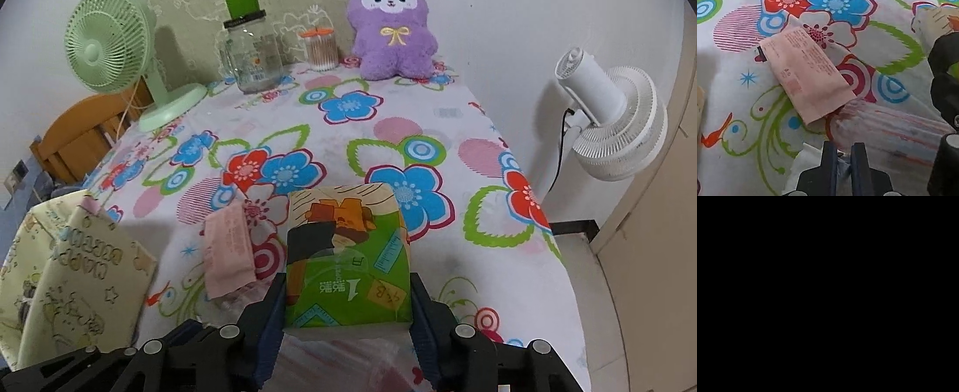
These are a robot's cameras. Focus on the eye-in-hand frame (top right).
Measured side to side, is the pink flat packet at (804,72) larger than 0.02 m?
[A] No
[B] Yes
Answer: [B] Yes
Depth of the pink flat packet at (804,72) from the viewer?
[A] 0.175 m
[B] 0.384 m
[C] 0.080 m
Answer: [A] 0.175 m
